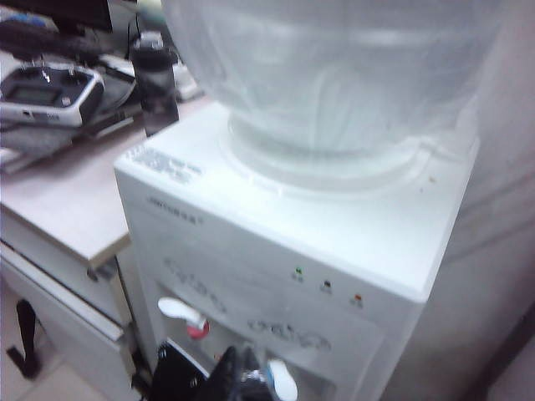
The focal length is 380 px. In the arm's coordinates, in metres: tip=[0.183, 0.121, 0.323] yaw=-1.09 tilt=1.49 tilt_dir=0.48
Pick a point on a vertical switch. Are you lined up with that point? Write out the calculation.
Vertical switch: pixel (282, 383)
Going straight down, the gripper lands: below the picture
Error right in the picture ~ 0.017 m
Error up in the picture ~ 0.133 m
Picture right, in the arm's axes = (cos(yaw), sin(yaw)) = (cos(-1.09), sin(-1.09)) = (0.462, -0.887)
Picture up, in the arm's axes = (-sin(yaw), cos(yaw)) = (0.887, 0.462)
Move = error right * picture right + error up * picture up = 0.017 * (0.462, -0.887) + 0.133 * (0.887, 0.462) = (0.126, 0.046) m
Target = tip + move = (0.183, 0.121) + (0.126, 0.046) = (0.309, 0.167) m
Length of the move = sqrt(0.126**2 + 0.046**2) = 0.134 m
Lined up (within 0.02 m)? 0.134 >= 0.02, so no
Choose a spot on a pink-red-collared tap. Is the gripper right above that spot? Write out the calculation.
Pink-red-collared tap: pixel (187, 318)
Going straight down, the gripper lands: below the picture
Error right in the picture ~ -0.088 m
Error up in the picture ~ 0.204 m
Picture right, in the arm's axes = (cos(yaw), sin(yaw)) = (cos(-1.09), sin(-1.09)) = (0.462, -0.887)
Picture up, in the arm's axes = (-sin(yaw), cos(yaw)) = (0.887, 0.462)
Move = error right * picture right + error up * picture up = -0.088 * (0.462, -0.887) + 0.204 * (0.887, 0.462) = (0.140, 0.172) m
Target = tip + move = (0.183, 0.121) + (0.140, 0.172) = (0.323, 0.293) m
Length of the move = sqrt(0.140**2 + 0.172**2) = 0.222 m
Lined up (within 0.02 m)? 0.222 >= 0.02, so no
